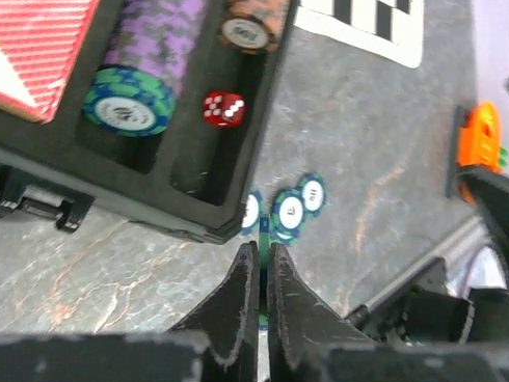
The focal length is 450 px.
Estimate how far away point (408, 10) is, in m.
0.50
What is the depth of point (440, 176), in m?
0.59
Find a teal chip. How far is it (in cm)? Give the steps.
Location: (130, 99)
Opposite edges: (93, 88), (170, 120)
Size in the image = sqrt((170 - 93)**2 + (120 - 88)**2) = 83 px
Real size ~ 3.6 cm
Distance = focal length * real size / size in the image = 450 * 3.6 / 83 = 19.5 cm
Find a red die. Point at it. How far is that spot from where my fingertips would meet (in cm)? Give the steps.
Where the fingertips would meet: at (265, 255), depth ~ 14.9 cm
Red die: at (222, 104), depth ~ 26.0 cm
Forward = object depth - fingertip depth = 26.0 - 14.9 = 11.1 cm
Right of the fingertips ~ -2.6 cm
Down from the fingertips ~ -7.3 cm
Total distance = sqrt(forward**2 + right**2 + down**2) = sqrt(11.1**2 + (-2.6)**2 + (-7.3)**2) = 13.5 cm
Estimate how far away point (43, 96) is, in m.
0.17
